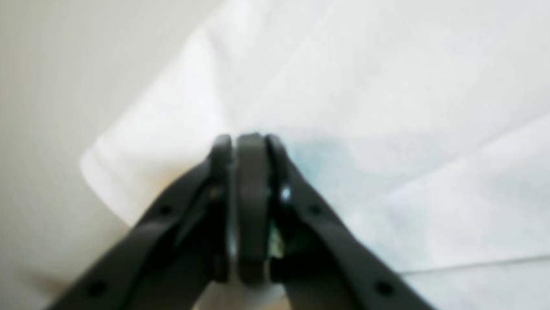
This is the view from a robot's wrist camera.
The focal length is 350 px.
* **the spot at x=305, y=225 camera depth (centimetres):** 8.4
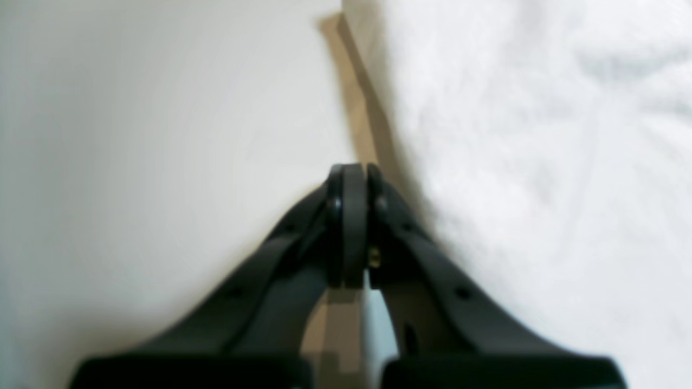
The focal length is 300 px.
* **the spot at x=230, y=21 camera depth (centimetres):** 15.0
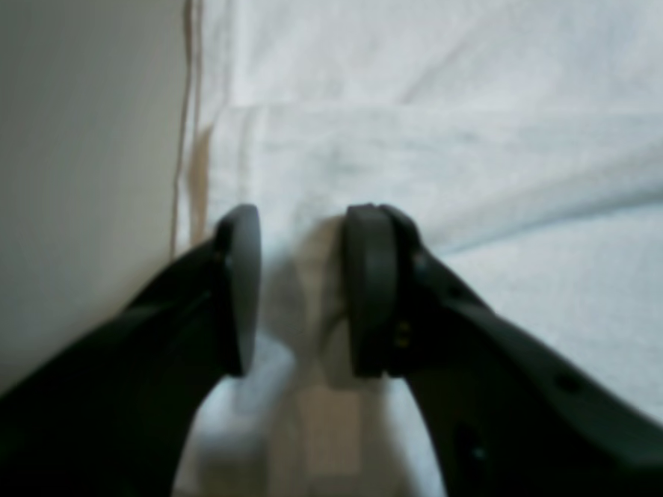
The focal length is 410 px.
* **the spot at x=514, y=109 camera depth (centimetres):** 14.3
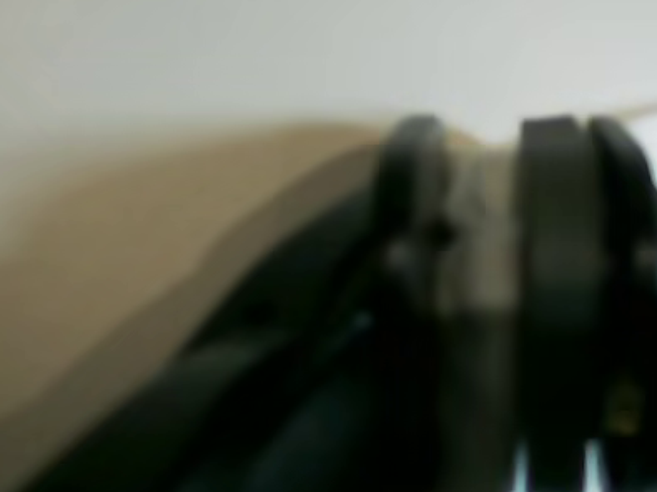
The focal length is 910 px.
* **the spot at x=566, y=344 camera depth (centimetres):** 9.1
